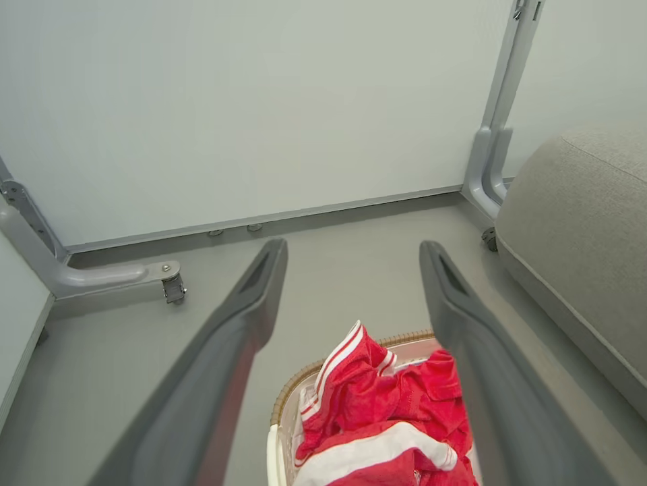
<question>i need the depth for the spot at (558, 248)
a) 0.06 m b) 0.12 m c) 0.24 m d) 0.50 m</question>
<answer>d</answer>
<question>Distance between the spot at (153, 142) and the spot at (406, 149) please
a) 0.31 m b) 0.53 m c) 1.54 m d) 0.90 m</question>
<answer>b</answer>
<question>Work out whether the spot at (602, 140) or the spot at (381, 86) is the more distant one.
a) the spot at (602, 140) b) the spot at (381, 86)</question>
<answer>b</answer>
